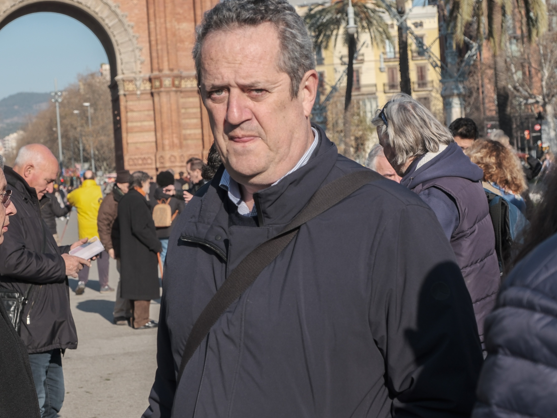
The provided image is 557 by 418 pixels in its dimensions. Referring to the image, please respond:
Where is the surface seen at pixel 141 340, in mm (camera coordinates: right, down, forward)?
(-1710, 1644, 11835)

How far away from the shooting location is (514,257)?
2665 mm

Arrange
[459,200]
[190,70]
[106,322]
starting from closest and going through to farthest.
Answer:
[459,200]
[106,322]
[190,70]

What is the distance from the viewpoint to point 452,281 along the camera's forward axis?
234 centimetres

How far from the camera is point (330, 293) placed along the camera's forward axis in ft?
7.68

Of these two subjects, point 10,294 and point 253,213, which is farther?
point 10,294

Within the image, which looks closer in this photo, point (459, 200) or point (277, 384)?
point (277, 384)

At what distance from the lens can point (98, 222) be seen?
14.3 m

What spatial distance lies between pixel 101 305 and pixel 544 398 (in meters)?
14.2

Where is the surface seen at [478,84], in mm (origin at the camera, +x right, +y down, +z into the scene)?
(9647, -5974, 45926)

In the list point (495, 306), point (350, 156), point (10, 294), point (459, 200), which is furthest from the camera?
point (350, 156)

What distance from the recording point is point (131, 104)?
129 ft

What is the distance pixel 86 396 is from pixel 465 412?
725 centimetres

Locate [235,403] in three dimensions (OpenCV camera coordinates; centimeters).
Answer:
(-11, 48, 234)

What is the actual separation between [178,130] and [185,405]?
37629mm

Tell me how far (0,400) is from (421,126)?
2677mm

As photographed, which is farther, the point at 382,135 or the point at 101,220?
the point at 101,220

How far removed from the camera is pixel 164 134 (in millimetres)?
39407

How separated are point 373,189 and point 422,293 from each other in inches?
12.7

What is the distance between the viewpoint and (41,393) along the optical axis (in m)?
5.70

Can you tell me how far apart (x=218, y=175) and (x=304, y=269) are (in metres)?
0.66

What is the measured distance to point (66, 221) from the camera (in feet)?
63.0

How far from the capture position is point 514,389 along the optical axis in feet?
4.94
